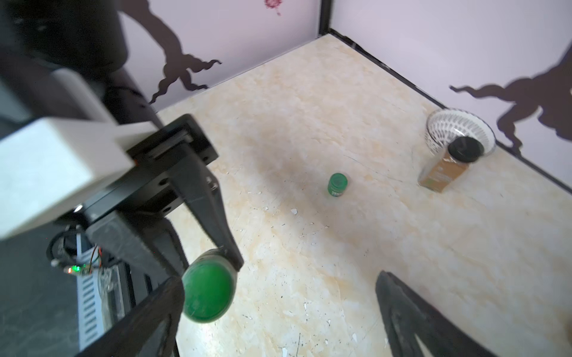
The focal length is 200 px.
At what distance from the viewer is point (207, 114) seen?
0.549 m

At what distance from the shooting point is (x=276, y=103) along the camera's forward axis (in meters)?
0.550

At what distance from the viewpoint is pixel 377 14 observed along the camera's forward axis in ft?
1.881

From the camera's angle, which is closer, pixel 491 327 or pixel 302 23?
pixel 491 327

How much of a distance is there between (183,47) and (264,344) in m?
0.664

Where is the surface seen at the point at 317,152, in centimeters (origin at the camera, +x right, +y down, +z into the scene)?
(8.8, -4.1, 45.9)

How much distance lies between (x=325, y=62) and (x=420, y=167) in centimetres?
40.2

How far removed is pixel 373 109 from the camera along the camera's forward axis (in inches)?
20.13

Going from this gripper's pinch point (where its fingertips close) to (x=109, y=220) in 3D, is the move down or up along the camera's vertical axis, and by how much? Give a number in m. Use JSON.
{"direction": "up", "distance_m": 0.024}

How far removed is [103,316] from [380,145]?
603 mm

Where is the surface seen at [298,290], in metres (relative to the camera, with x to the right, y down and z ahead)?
(0.031, 0.180, 0.327)

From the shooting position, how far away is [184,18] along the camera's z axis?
0.516 metres

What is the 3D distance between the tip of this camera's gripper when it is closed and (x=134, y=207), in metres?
0.108

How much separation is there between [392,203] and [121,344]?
0.419 metres

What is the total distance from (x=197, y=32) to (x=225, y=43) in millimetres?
84

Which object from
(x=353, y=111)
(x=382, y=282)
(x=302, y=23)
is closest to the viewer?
(x=382, y=282)

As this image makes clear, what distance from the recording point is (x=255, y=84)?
59.7cm

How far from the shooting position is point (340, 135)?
47.8 cm

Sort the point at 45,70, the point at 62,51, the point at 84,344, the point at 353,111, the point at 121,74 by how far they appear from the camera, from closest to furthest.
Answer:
the point at 45,70, the point at 62,51, the point at 121,74, the point at 84,344, the point at 353,111

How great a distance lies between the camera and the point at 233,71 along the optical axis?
0.680 metres

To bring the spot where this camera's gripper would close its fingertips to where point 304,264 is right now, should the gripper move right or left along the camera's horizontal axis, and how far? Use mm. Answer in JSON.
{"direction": "right", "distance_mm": 43}

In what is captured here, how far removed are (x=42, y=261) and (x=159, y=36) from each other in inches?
20.56

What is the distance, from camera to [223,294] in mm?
118

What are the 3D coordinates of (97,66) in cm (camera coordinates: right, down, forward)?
(-12.1, -6.6, 13.4)

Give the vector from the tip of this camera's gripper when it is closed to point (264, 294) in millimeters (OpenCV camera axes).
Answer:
(-25, 137, 232)
